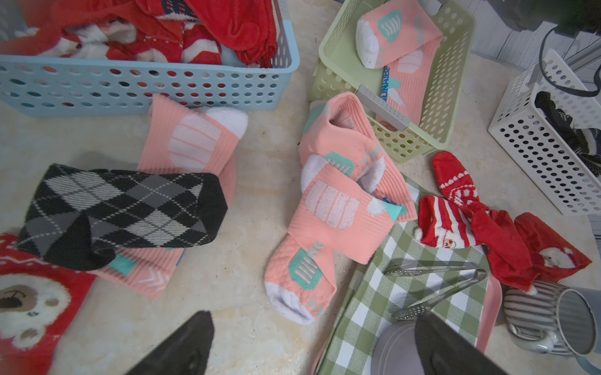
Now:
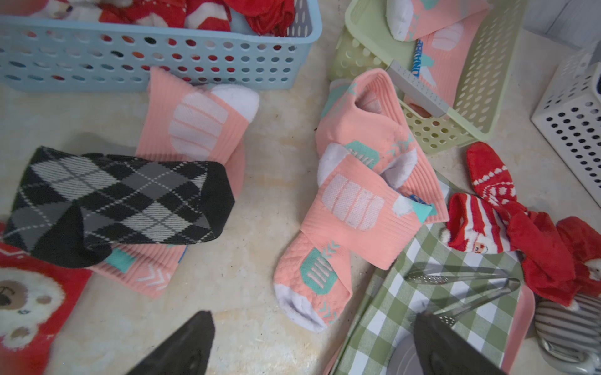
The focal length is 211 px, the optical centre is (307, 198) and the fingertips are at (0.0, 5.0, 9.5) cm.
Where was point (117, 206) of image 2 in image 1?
[122, 215]
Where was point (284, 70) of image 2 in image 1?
[269, 94]
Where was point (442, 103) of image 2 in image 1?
[404, 119]
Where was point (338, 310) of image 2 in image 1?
[324, 304]
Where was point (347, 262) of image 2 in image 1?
[331, 260]
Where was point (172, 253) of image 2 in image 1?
[170, 257]
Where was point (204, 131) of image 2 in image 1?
[199, 147]
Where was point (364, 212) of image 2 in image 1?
[342, 213]
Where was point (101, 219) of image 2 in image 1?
[107, 226]
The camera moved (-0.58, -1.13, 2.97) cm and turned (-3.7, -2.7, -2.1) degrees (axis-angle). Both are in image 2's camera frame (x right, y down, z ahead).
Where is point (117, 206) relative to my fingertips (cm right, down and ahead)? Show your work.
In image 1: (122, 215)
Lens distortion: small
With the camera's turn undone = (122, 215) rotated by (3.7, 2.7, 2.1) degrees = (139, 195)
Disparity in x = 139 - 117 = 22 px
Pixels from centre = 139 - 307 = -168 px
Depth = (focal length * move right - pixels from centre * move ahead) / disparity = (211 * (-0.58) - (-168) * 2.97) / 22 = (-122.38 - (-498.96)) / 22 = 376.58 / 22 = 17.1 cm
Right of the camera = (x - centre x) * depth / focal length = (117 - 307) * 17.1 / 211 = -15.4 cm
Down from the camera = (y - centre y) * depth / focal length = (206 - 198) * 17.1 / 211 = 0.6 cm
From the fingertips = (right, down, depth) - fingertips = (-15.4, 0.6, 17.1) - (0.0, 5.0, 9.5) = (-15.4, -4.4, 7.6) cm
Between the fingers? no
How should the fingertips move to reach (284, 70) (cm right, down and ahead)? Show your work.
In image 1: (269, 94)
Lens distortion: small
With the camera's turn undone = (269, 94) rotated by (3.7, 2.7, 2.1) degrees = (282, 76)
Disparity in y = 76 - 70 = 6 px, too small to triangulate
Estimated depth: about 23.2 cm
Right of the camera: about -2.6 cm
Down from the camera: about -13.3 cm
From the fingertips = (right, down, depth) - fingertips = (-2.6, -13.3, 23.2) - (0.0, 5.0, 9.5) = (-2.6, -18.3, 13.7) cm
Between the fingers? no
